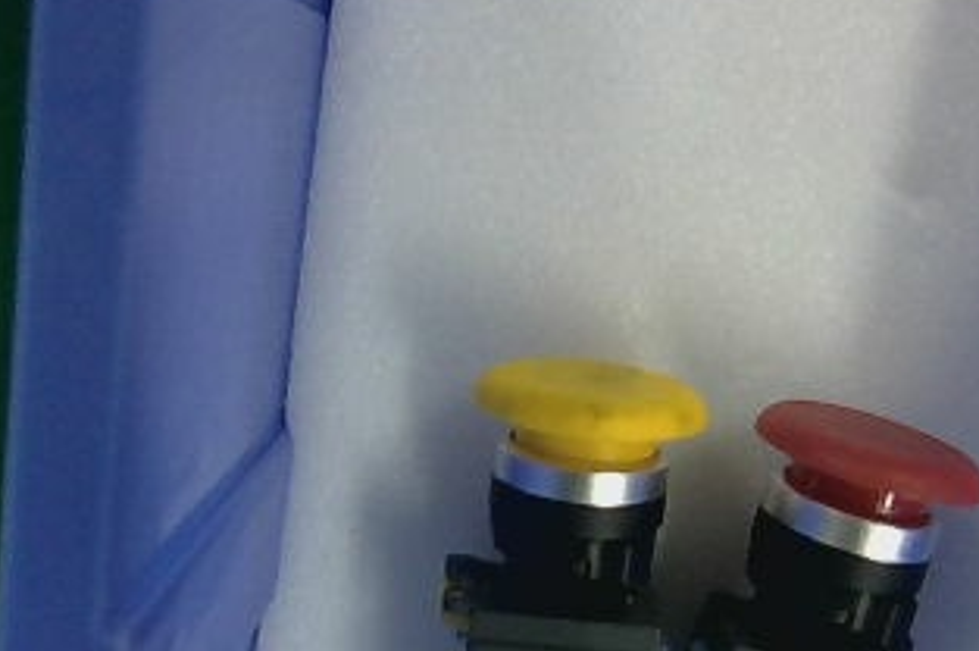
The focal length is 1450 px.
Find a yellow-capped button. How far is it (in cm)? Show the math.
Position in the image: (580, 414)
Edges: (487, 408), (706, 424)
Span in pixels = sqrt((706 - 487)**2 + (424 - 408)**2) = 220 px
Physical span ~ 3.7 cm
Depth = focal length * physical span / span in pixels = 1450 * 3.7 / 220 = 24.4 cm
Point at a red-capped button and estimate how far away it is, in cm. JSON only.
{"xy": [858, 461], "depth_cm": 22.5}
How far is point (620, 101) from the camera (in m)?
0.25
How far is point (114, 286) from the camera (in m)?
0.15
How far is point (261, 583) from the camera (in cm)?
24.9
